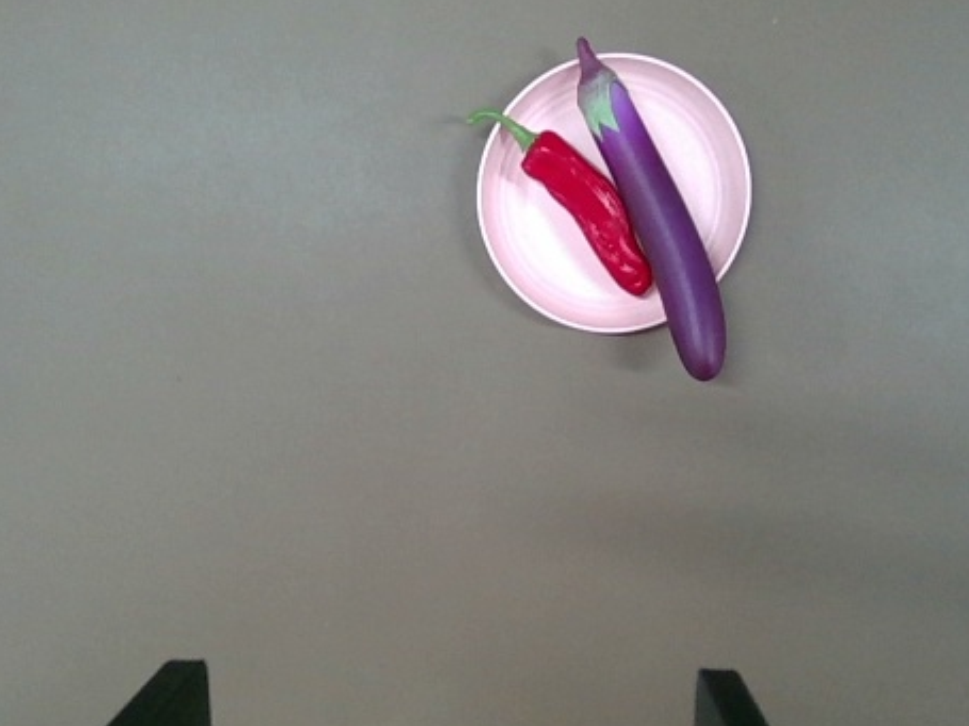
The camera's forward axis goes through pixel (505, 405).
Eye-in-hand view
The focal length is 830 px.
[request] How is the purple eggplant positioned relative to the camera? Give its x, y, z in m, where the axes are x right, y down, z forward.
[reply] (0.107, -0.126, 0.563)
